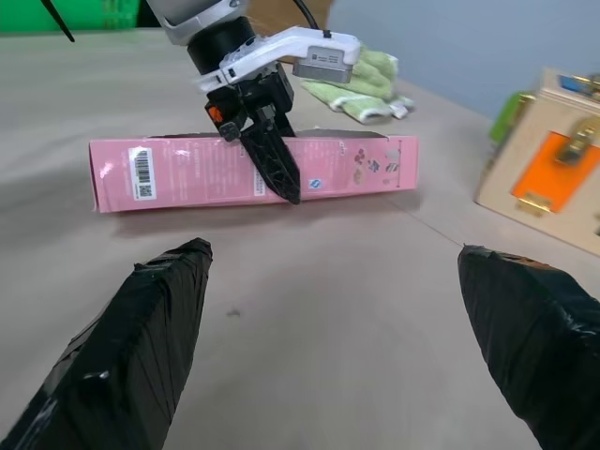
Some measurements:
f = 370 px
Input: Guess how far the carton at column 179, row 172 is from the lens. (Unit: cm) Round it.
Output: 27 cm
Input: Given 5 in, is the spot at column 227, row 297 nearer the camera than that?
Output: no
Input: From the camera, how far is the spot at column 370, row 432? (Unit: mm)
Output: 179 mm
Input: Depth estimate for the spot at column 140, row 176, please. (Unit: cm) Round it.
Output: 26 cm
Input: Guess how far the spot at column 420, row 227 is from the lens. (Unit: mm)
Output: 327 mm
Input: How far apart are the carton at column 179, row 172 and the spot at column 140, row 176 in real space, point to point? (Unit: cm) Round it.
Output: 3 cm
